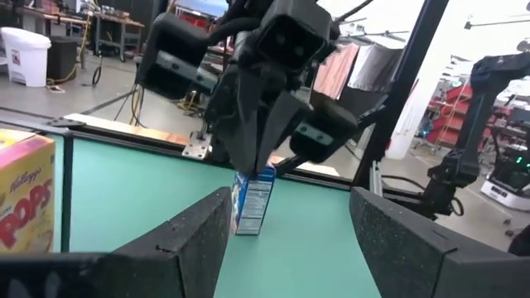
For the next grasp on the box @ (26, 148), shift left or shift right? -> The answer is left.
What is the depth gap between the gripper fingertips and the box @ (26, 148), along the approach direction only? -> 8.8 cm along the approach axis.
